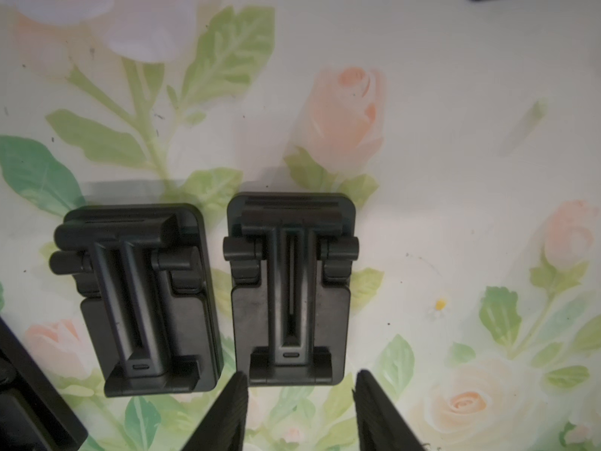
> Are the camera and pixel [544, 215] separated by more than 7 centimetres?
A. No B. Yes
B
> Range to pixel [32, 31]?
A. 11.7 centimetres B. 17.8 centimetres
A
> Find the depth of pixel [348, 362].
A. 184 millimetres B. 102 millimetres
A
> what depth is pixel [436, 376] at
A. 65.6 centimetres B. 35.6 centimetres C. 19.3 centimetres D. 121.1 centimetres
C
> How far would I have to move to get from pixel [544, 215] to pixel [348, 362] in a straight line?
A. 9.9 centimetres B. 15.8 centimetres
B
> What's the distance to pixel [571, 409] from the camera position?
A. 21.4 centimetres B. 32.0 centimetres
A
